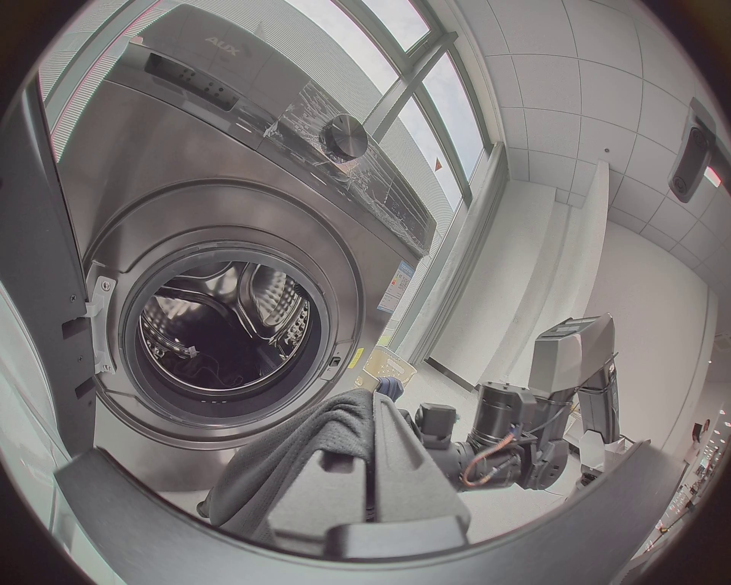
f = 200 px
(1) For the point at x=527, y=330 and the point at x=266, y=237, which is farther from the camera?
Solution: point at x=527, y=330
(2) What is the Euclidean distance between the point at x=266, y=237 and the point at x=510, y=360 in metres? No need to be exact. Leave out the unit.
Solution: 2.7
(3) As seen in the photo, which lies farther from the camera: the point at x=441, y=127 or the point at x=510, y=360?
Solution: point at x=510, y=360
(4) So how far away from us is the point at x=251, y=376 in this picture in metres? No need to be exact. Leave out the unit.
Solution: 0.4
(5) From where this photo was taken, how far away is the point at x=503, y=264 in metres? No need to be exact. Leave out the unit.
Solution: 2.1
